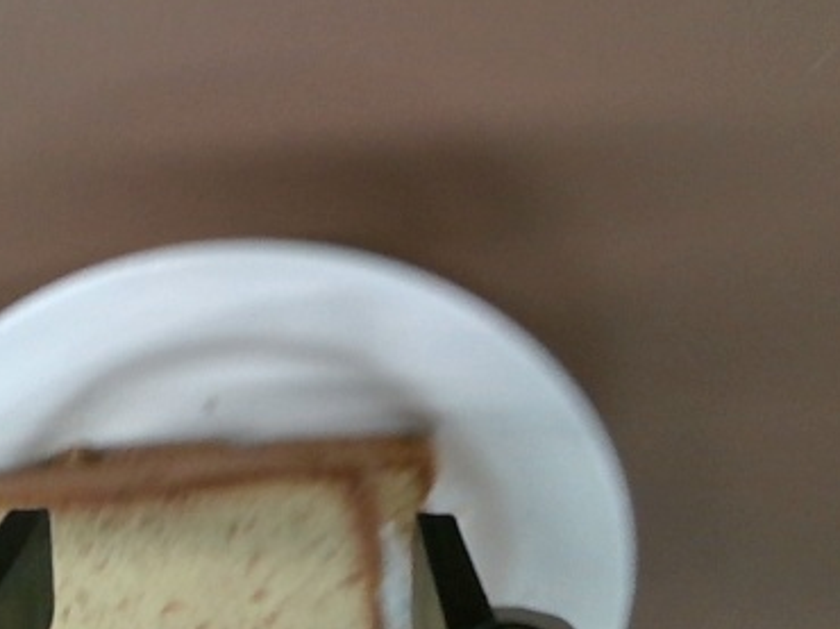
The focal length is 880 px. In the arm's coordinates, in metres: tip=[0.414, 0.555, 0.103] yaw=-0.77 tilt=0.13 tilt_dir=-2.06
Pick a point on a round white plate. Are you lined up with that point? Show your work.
Round white plate: pixel (246, 334)
Where the gripper would land: (243, 361)
Offset right in the image ≈ 0.001 m
Offset up in the image ≈ 0.009 m
Image right, in the arm's axes = (cos(yaw), sin(yaw)) = (cos(-0.77), sin(-0.77)) = (0.718, -0.696)
Image up, in the arm's axes = (-sin(yaw), cos(yaw)) = (0.696, 0.718)
Move = offset right × image right + offset up × image up = 0.001 × (0.718, -0.696) + 0.009 × (0.696, 0.718) = (0.007, 0.006) m
New position = tip + move = (0.414, 0.555) + (0.007, 0.006) = (0.421, 0.561) m
Length of the move = √(0.007² + 0.006²) = 0.009 m
Lined up (within 0.02 m)? 0.009 < 0.02, so yes
